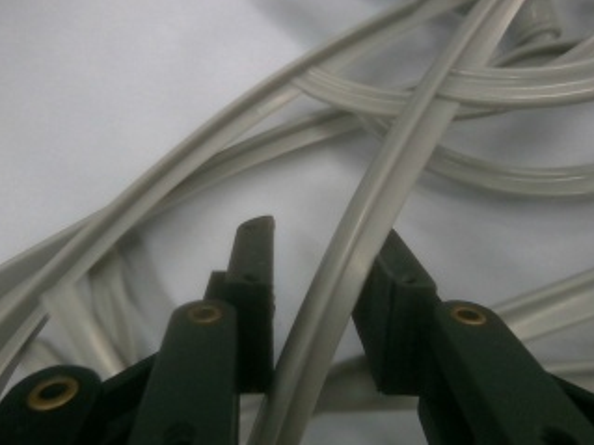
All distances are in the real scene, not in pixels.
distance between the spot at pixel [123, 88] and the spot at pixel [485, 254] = 149 mm
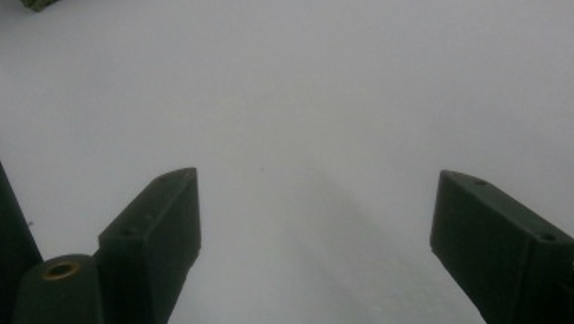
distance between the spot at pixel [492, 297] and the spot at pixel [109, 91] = 267 mm
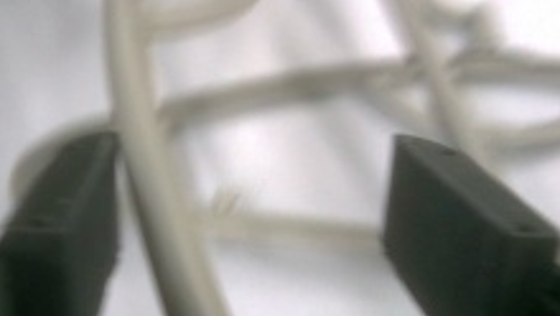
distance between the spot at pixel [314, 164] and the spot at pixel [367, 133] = 30 mm
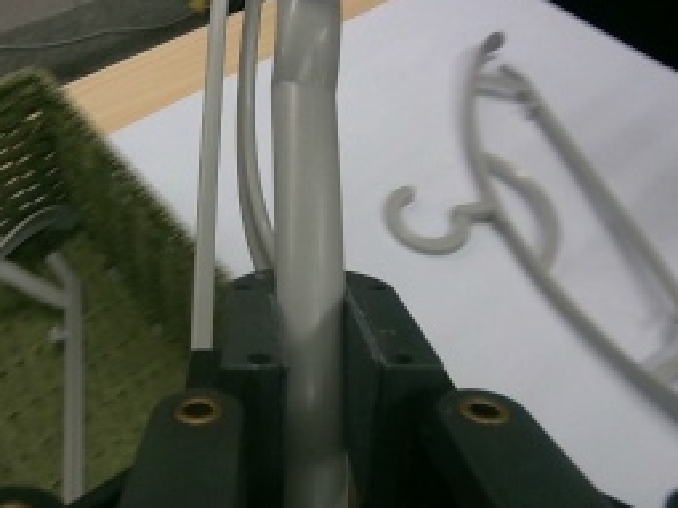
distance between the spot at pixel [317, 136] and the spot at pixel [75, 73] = 1620 mm
